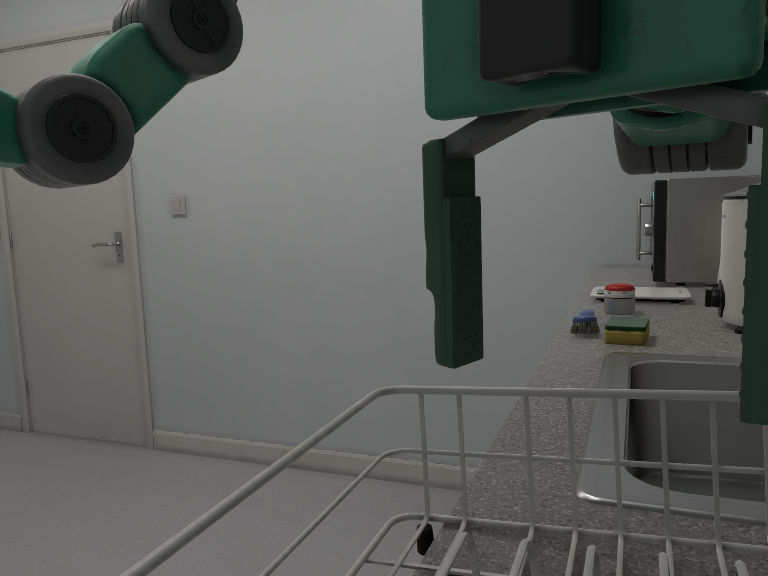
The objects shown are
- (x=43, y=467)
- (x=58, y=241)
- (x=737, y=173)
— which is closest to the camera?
(x=737, y=173)

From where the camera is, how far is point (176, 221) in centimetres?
295.9

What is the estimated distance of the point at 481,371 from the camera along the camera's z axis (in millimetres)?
2515

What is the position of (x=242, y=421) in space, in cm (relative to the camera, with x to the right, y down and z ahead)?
(-65.6, 61.9, 296.9)

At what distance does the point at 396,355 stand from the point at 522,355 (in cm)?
51.5

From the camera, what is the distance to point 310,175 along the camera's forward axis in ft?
8.782

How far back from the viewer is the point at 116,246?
310.5 centimetres

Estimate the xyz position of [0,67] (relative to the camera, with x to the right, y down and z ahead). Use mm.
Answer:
(-1937, -1114, 3236)

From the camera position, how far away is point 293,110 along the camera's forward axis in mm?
2667

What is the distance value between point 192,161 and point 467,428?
1678 millimetres

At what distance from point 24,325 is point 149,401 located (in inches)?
34.92

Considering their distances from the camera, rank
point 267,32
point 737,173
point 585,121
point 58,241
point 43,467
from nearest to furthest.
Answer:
point 737,173
point 585,121
point 267,32
point 43,467
point 58,241

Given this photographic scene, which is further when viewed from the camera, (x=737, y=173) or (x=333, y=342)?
(x=333, y=342)

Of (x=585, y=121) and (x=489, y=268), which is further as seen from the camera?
(x=489, y=268)

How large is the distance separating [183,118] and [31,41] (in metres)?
0.963

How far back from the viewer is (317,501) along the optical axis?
100.34 inches

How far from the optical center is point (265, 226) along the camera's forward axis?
2.788 metres

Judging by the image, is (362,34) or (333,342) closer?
(362,34)

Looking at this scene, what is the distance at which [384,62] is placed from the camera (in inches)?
98.28

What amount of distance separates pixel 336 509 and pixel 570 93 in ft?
8.082

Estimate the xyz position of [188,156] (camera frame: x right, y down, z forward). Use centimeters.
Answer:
(-88.1, -59.3, 288.8)

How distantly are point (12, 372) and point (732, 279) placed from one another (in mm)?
3573

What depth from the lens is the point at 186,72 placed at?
2.134 feet
